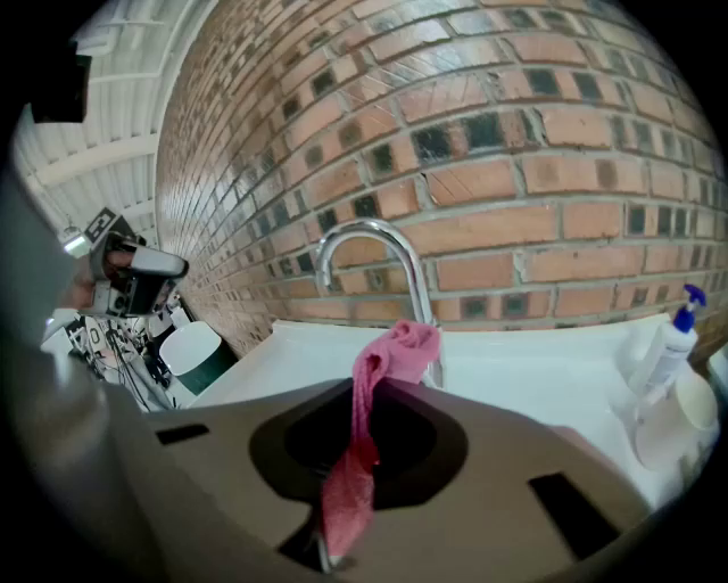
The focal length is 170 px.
Query: From the camera's point of view, which is nearer: pixel (299, 157) or the chrome gooseneck faucet seen at (416, 278)?
Result: I'd say the chrome gooseneck faucet seen at (416, 278).
Query: From the camera's point of view, which is nearer: pixel (204, 303) or pixel (427, 195)?
Result: I'd say pixel (427, 195).
Query: From the camera's point of view, which is nearer: pixel (312, 284) or pixel (321, 155)?
Result: I'd say pixel (321, 155).
Query: From the camera's point of view, which is nearer: pixel (415, 267) or pixel (299, 235)?
Result: I'd say pixel (415, 267).
Query: How far would I have to move to get from pixel (204, 303) to the chrome gooseneck faucet seen at (416, 278) in a straight line?
Result: Close to 178.7 cm.
